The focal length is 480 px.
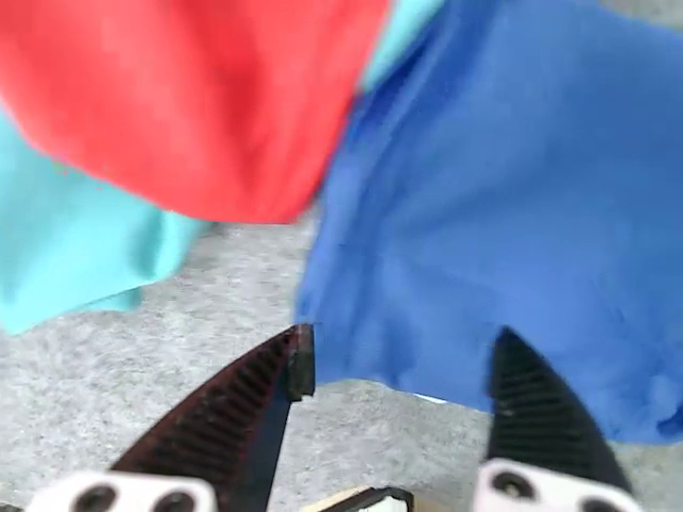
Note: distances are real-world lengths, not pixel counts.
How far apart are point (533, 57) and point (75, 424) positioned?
227 mm

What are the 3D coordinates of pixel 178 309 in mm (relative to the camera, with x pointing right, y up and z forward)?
(-58, -22, 186)

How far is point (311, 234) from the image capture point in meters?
0.173

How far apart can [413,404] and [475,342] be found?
0.041m

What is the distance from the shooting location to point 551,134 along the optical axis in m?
0.158

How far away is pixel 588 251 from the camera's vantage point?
0.177m

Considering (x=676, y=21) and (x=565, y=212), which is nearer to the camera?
(x=676, y=21)

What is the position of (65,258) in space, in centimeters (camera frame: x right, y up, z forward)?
(-7.7, -0.2, 14.1)

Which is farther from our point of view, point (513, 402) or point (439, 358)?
point (439, 358)

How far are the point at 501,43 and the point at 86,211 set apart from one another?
0.430 ft

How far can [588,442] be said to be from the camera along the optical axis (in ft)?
0.269

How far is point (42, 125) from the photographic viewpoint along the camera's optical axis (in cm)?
11.5

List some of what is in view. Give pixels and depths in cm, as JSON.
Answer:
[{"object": "teal shirt", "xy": [64, 257], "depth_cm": 14.1}, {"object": "blue hem", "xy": [481, 212], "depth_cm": 17.0}, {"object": "red shirt", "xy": [192, 96], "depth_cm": 11.8}]

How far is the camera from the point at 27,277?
0.460 ft

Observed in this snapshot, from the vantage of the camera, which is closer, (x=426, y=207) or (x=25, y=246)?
(x=25, y=246)

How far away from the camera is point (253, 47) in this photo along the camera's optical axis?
0.398 ft

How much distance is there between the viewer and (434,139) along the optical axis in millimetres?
158

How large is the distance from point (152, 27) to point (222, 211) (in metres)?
0.051
